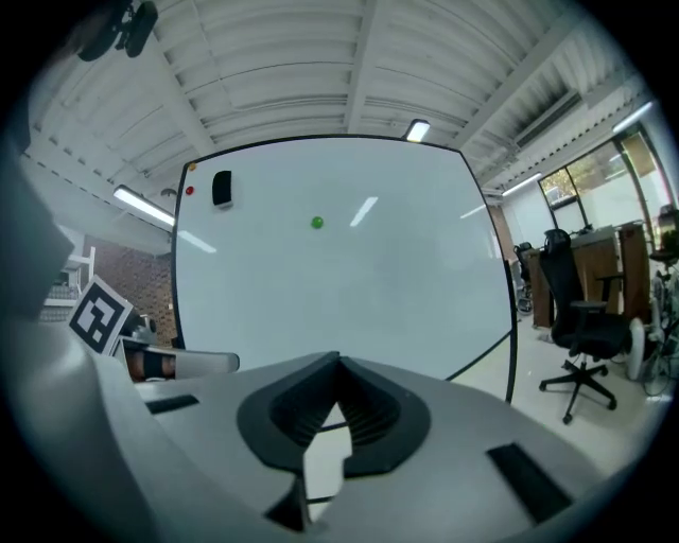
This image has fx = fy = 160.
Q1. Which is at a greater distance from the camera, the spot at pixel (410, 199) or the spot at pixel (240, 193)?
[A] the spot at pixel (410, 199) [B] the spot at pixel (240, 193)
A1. [A] the spot at pixel (410, 199)

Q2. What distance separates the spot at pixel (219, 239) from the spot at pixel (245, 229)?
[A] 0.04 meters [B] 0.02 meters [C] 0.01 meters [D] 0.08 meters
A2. [D] 0.08 meters

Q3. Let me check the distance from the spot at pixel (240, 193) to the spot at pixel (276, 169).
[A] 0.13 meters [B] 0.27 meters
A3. [A] 0.13 meters

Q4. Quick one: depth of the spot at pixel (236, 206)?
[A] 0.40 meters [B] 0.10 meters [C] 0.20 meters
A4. [A] 0.40 meters

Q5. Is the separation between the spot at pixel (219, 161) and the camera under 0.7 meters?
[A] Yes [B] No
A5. [A] Yes

